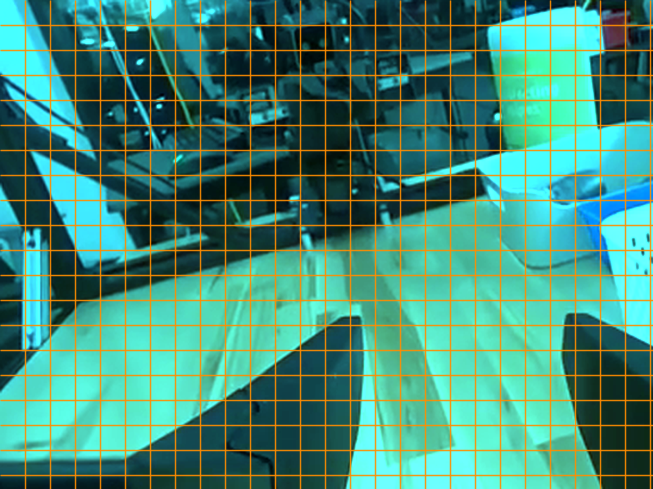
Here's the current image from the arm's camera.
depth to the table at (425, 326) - 18.8 inches
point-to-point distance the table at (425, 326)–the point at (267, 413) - 16.6 inches
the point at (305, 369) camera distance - 3.2 inches
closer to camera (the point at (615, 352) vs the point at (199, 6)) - The point at (615, 352)
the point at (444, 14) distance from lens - 124.8 inches
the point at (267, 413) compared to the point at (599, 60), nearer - The point at (267, 413)
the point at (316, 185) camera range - 29.6 inches
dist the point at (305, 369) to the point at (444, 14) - 135.4 inches
